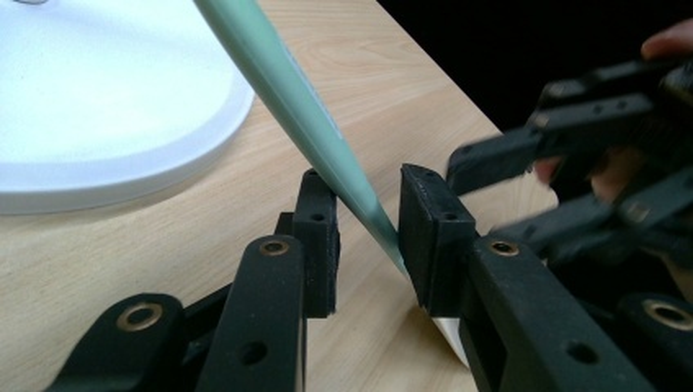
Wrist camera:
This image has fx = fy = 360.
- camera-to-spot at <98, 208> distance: 12.8 centimetres.
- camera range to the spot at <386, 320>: 17.4 centimetres.
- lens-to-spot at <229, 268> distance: 14.4 centimetres.
